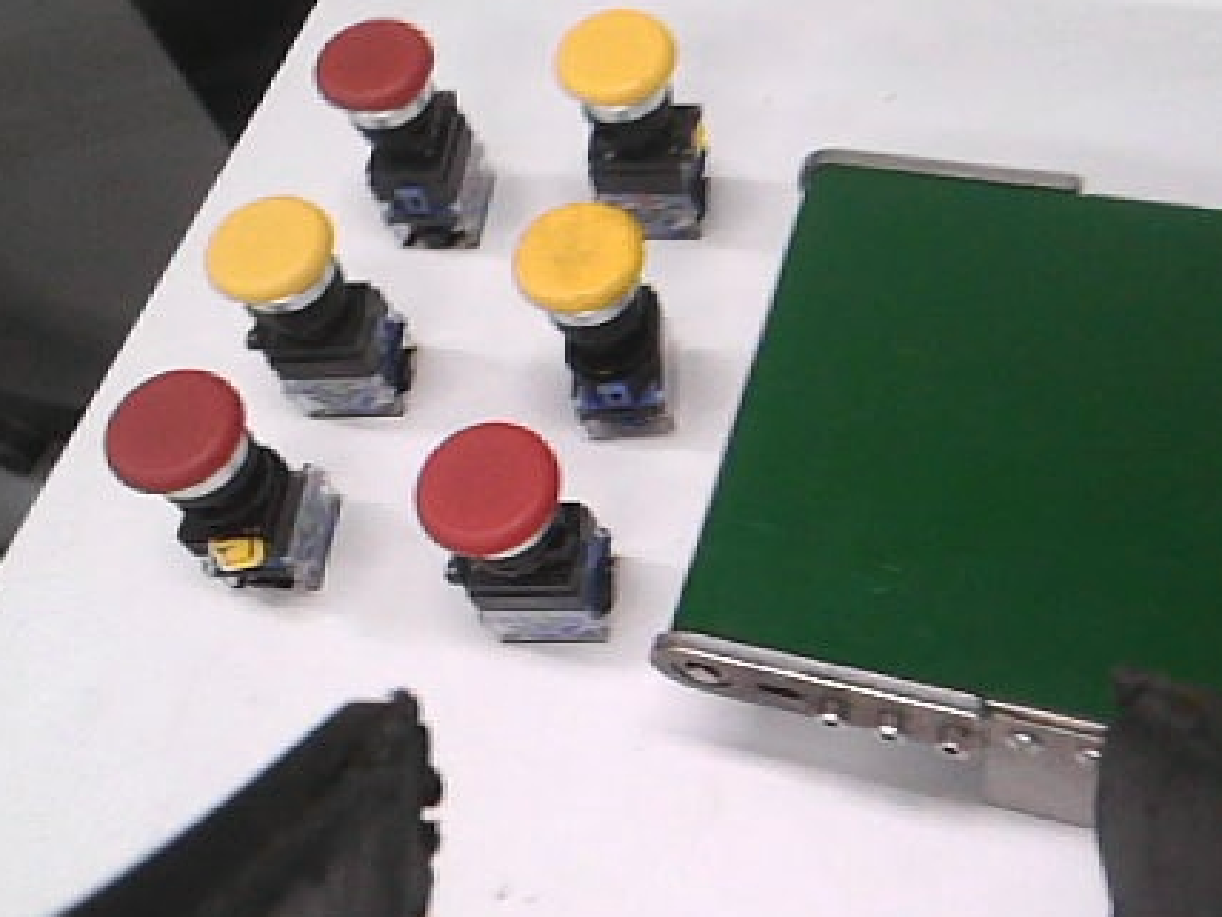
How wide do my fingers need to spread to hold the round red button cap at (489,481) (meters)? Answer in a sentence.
The estimated width of the round red button cap at (489,481) is 0.036 m.

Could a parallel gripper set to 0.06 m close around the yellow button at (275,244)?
Yes.

